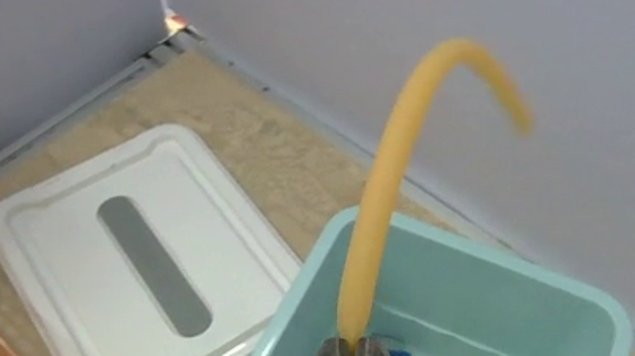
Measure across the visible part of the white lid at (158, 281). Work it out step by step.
True size ≈ 21.0 cm
Endpoints: (47, 343), (266, 222)
Size in the image = √((266 − 47)² + (343 − 222)²) = 250 px
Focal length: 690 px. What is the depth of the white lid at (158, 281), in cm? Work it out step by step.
Distance from the camera = focal length × true size / size in the image = 690 × 21.0 / 250 = 58.0 cm
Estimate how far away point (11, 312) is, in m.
0.588
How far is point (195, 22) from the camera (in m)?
0.775
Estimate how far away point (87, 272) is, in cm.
59.5
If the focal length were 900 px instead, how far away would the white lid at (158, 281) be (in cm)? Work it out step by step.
Distance from the camera = focal length × true size / size in the image = 900 × 21.0 / 250 = 75.6 cm
